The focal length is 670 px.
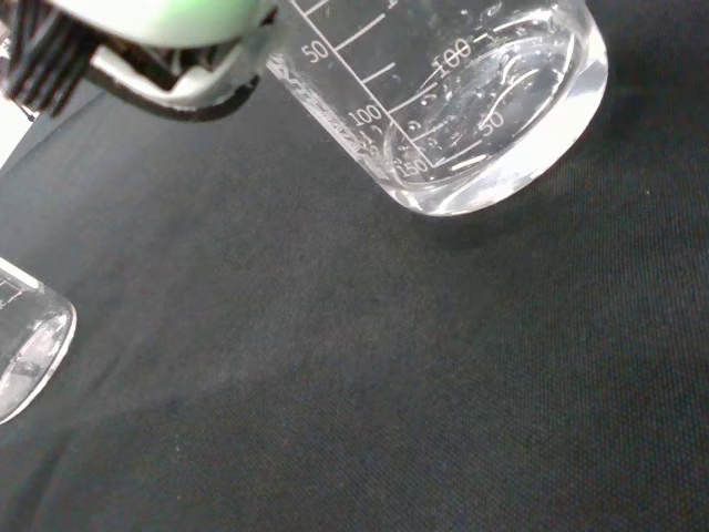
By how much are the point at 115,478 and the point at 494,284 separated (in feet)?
0.408

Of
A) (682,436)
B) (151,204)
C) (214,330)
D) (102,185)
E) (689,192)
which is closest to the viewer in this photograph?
(682,436)

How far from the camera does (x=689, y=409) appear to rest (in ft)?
0.335

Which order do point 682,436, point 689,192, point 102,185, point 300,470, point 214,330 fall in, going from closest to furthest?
point 682,436 → point 689,192 → point 300,470 → point 214,330 → point 102,185

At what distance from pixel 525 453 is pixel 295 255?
0.109 m

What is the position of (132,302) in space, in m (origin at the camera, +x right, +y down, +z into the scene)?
(-0.088, 0.014, 0.267)

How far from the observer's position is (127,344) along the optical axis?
245mm

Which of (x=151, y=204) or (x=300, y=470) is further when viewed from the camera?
(x=151, y=204)

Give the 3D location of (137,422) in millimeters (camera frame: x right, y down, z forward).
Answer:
(-66, 47, 206)

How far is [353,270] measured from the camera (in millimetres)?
181

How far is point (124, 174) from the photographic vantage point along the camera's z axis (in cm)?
38.4

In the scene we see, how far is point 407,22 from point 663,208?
0.195 ft

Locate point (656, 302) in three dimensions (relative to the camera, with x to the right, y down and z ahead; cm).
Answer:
(5.1, 0.6, 11.7)

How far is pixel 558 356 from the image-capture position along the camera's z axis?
0.123 metres

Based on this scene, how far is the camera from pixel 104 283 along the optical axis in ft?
0.984

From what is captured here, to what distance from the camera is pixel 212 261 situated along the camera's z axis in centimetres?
24.2

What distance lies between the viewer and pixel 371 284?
0.564ft

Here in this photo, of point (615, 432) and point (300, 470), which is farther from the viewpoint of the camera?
point (300, 470)

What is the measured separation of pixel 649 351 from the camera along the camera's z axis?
11.2cm

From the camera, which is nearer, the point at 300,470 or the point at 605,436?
the point at 605,436

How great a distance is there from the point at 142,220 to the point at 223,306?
122 millimetres

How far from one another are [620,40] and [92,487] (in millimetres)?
188
